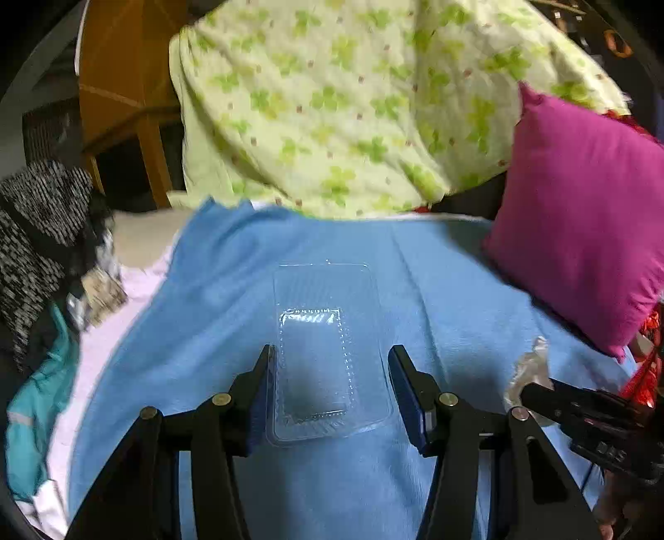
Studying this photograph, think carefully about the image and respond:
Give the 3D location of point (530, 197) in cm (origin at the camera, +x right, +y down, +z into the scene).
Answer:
(31.3, -13.8, 29.3)

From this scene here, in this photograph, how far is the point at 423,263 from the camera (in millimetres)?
449

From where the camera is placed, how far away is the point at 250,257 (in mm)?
495

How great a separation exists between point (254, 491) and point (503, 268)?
517 millimetres

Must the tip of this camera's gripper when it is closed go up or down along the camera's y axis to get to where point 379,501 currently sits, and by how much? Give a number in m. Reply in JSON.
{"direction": "down", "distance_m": 0.163}

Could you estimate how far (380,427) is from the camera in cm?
22.7

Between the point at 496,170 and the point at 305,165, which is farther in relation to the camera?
the point at 305,165

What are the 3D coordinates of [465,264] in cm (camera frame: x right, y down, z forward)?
(26.0, -4.1, 44.7)

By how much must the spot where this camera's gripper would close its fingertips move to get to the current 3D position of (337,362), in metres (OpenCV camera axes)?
(0.003, 0.009, 0.009)

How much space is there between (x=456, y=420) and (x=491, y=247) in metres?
0.470

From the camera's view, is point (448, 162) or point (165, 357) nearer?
point (165, 357)

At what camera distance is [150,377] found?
0.913 ft

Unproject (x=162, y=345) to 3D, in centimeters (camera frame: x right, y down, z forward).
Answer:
(-26.8, 9.6, 33.1)

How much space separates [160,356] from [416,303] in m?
0.394

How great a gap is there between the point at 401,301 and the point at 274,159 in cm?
55.5

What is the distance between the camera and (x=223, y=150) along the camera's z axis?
2.424 feet

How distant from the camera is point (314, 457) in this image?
0.700ft

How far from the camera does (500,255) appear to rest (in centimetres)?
40.0

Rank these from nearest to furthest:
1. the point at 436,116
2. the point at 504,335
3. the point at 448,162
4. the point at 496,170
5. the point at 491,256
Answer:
the point at 504,335
the point at 491,256
the point at 496,170
the point at 436,116
the point at 448,162

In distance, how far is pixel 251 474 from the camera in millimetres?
198

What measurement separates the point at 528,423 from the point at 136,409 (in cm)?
39.7

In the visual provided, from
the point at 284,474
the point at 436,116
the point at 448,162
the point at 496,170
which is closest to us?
the point at 284,474

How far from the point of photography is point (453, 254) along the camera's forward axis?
48.1cm

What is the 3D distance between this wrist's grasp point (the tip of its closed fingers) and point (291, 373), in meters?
0.026

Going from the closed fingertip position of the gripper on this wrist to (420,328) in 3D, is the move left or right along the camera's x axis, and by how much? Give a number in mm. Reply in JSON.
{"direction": "right", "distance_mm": 119}

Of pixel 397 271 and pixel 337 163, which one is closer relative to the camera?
pixel 397 271

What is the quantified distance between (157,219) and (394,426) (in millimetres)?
795
